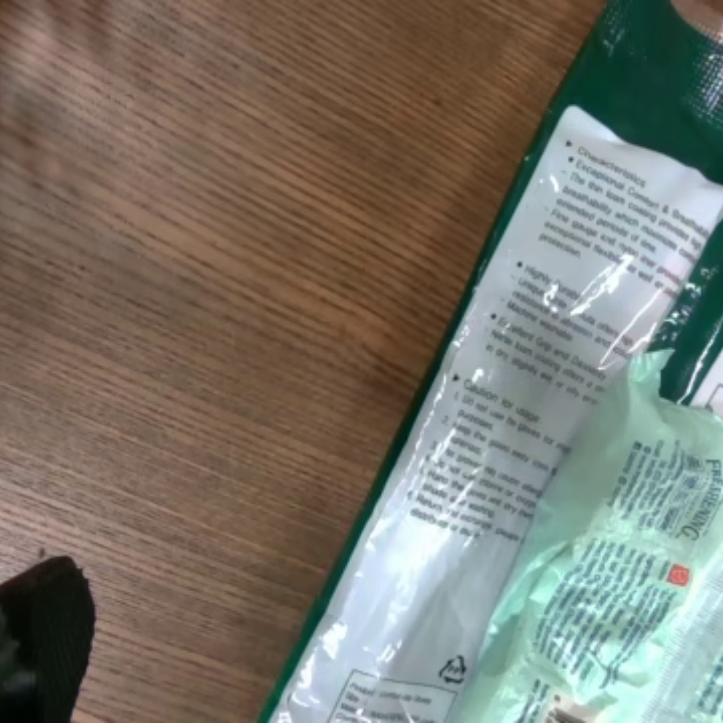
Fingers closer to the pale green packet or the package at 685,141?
the pale green packet
